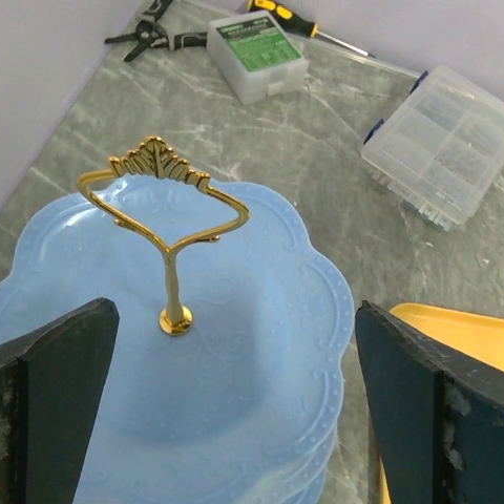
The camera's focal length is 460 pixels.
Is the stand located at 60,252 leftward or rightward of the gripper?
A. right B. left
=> B.
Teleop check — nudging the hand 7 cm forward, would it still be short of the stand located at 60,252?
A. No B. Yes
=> A.
